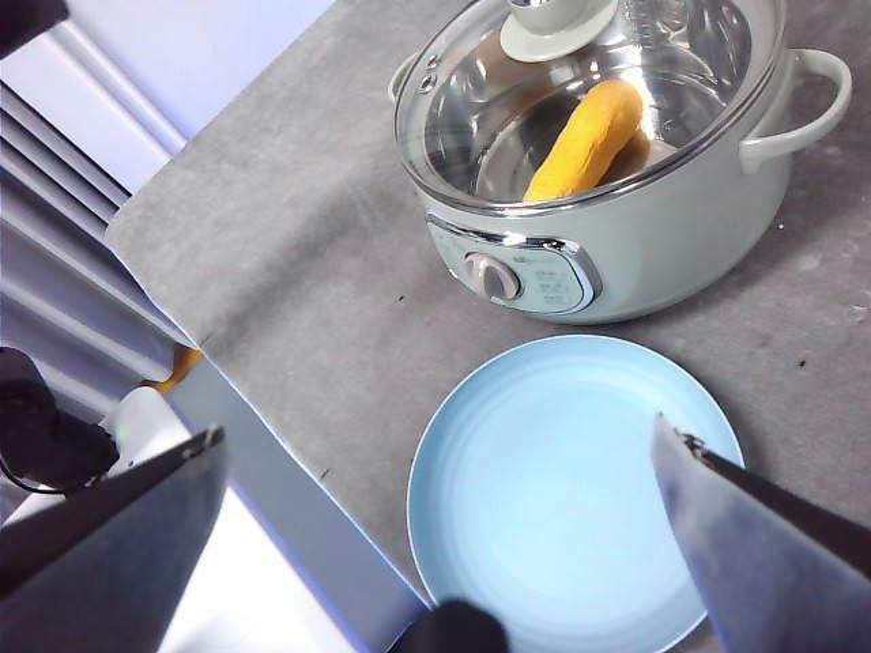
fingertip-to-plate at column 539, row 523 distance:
265 mm
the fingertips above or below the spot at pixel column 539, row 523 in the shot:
above
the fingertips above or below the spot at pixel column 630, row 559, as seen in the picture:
above
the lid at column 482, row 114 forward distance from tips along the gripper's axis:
397 mm
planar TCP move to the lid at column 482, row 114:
right: 29 mm and up: 52 mm
